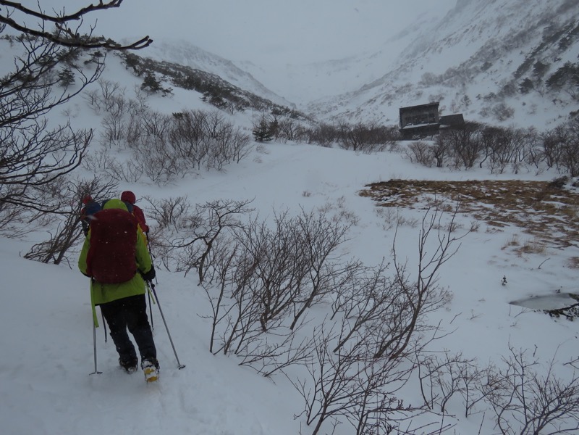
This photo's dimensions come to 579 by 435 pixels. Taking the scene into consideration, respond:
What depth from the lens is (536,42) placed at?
164ft

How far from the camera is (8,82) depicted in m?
2.46

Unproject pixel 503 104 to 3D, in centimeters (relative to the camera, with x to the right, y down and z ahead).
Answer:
(3603, -1896, 4253)

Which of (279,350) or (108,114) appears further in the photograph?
(108,114)

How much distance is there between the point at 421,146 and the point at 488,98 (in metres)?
33.3

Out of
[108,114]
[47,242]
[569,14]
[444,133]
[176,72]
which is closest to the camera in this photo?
[47,242]

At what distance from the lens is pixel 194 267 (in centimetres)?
861

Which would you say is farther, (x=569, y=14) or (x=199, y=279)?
(x=569, y=14)

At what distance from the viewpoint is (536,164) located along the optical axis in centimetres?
2230

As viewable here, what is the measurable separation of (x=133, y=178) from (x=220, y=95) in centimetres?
2207

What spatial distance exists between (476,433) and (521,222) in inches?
435

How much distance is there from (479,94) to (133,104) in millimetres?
57949

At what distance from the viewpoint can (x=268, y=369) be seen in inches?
171

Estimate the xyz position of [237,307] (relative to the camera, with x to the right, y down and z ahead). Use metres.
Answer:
(-1.37, 2.35, 6.59)

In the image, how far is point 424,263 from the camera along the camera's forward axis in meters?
10.0

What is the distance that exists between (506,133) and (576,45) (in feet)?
100

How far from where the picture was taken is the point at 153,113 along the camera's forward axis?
2150 centimetres

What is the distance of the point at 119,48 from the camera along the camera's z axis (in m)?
1.24

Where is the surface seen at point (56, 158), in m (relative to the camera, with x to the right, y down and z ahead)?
(-13.41, -3.40, 14.55)

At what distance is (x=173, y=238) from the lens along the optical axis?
11945 mm

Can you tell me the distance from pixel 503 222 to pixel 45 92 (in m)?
15.6

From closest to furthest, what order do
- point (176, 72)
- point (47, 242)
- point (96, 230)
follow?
point (96, 230) < point (47, 242) < point (176, 72)
